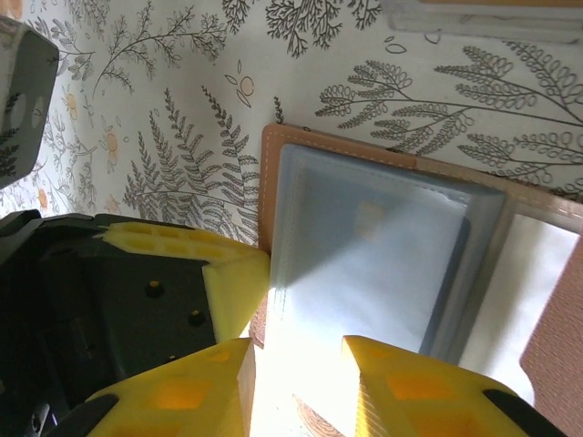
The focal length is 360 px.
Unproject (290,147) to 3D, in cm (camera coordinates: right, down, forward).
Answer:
(-0.1, -2.4, 12.1)

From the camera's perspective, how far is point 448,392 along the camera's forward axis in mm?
64

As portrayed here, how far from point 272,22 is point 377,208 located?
0.078 meters

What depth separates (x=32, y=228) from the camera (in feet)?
0.381

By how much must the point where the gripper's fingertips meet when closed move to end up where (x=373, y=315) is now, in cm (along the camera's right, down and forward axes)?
(2.3, -0.5, 1.8)

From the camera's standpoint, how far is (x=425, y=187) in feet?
0.305

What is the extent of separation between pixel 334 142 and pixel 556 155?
62 mm

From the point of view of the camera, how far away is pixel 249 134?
0.480 ft

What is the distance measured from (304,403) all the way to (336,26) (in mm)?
154

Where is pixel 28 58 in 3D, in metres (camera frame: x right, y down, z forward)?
(-0.068, -0.041, 0.090)

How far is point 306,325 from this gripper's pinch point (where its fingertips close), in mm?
39

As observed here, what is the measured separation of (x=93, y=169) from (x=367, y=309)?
0.732ft

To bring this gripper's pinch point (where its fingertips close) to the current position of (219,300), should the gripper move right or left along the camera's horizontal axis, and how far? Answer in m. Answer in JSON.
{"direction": "left", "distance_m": 0.026}

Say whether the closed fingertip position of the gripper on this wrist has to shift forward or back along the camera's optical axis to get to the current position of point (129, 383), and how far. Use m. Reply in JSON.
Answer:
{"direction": "back", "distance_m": 0.026}

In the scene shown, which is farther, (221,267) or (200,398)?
(221,267)

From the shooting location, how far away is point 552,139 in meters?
0.084

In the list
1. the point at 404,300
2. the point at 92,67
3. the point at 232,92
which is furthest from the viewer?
the point at 92,67

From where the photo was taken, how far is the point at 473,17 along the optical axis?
0.288ft

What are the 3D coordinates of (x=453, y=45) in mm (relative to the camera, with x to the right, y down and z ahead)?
(42, -45, 93)

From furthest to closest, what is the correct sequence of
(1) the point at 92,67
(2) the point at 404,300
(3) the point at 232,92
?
(1) the point at 92,67, (3) the point at 232,92, (2) the point at 404,300

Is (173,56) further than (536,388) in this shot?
Yes

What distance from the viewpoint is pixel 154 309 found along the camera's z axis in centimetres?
11.1

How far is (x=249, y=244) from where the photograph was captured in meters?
0.162

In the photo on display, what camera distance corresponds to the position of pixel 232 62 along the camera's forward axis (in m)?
0.143

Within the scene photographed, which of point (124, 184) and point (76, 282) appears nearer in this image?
point (76, 282)

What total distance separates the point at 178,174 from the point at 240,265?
0.080 meters

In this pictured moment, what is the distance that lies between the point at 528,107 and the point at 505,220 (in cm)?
2.8
